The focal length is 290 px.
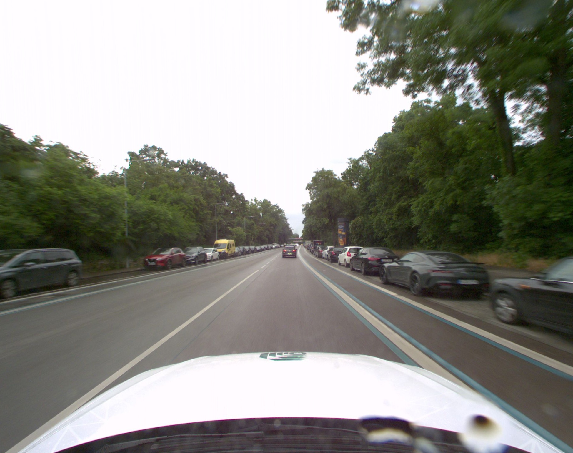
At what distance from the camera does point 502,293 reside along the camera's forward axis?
5.74 meters

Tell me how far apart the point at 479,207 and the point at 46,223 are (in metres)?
27.0

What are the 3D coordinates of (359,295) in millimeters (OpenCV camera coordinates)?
(2198, 2093, 8623)

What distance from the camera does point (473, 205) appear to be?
56.3ft

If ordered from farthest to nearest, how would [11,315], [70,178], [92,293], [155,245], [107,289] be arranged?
1. [155,245]
2. [70,178]
3. [107,289]
4. [92,293]
5. [11,315]

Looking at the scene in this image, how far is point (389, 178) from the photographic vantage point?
2648cm

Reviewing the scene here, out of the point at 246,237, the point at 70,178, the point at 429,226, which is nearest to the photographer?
the point at 70,178

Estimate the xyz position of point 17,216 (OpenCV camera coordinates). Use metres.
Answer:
(-12.64, -0.46, 13.13)

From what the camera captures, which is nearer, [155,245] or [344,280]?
[344,280]

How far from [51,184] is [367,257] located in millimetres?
16582

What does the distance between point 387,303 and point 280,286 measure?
413 centimetres

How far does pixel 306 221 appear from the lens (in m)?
70.9

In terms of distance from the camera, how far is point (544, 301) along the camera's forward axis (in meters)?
4.82

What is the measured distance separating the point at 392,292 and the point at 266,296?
4.12 metres

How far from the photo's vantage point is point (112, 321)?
19.4 ft

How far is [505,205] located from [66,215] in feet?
75.1

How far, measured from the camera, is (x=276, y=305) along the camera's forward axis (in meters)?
7.15

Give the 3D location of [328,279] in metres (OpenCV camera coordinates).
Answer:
(1.85, 2.37, 12.69)

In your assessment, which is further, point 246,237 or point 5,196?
point 246,237

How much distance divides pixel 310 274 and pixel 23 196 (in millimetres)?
16335

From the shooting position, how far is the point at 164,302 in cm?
776

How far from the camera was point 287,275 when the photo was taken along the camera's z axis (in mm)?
14428

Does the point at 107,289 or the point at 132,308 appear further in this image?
the point at 107,289
